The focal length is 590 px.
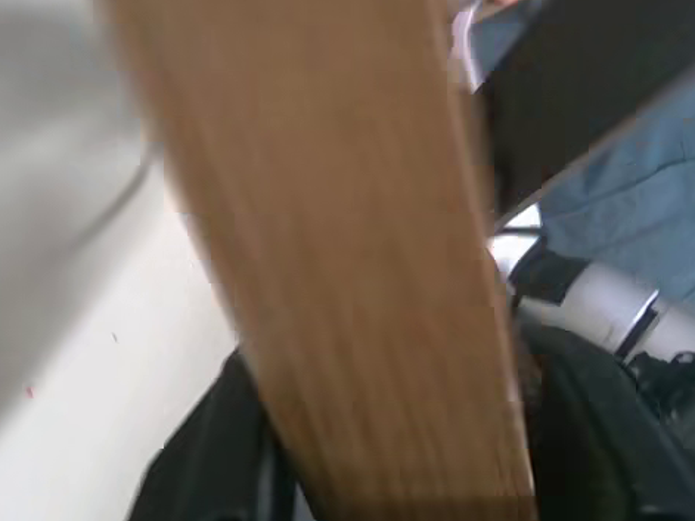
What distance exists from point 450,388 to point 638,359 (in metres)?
0.315

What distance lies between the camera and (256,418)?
67mm

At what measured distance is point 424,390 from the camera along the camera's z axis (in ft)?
0.204

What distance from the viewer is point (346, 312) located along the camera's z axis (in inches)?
2.41

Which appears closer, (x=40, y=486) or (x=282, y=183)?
(x=282, y=183)

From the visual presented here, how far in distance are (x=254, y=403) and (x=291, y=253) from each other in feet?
0.069

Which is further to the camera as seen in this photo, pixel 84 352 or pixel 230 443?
pixel 84 352

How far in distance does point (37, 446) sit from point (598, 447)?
0.176 meters

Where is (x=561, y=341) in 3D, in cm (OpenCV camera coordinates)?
(2.9, 1.1, 7.8)

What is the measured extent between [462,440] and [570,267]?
0.328 metres

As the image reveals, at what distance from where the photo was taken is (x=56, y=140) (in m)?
0.235

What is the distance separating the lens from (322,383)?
0.209 feet

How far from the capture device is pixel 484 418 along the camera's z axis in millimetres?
63

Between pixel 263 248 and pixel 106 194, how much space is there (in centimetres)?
22.0

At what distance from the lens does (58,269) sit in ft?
0.702

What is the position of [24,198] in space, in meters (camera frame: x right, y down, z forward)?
(-0.116, -0.022, 0.210)

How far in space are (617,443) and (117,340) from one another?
209mm

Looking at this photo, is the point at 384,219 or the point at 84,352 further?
the point at 84,352

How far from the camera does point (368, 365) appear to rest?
6.2cm

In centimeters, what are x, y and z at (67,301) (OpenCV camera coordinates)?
(-10.3, 1.5, 21.2)

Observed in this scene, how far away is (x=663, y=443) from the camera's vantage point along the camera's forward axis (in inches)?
2.42
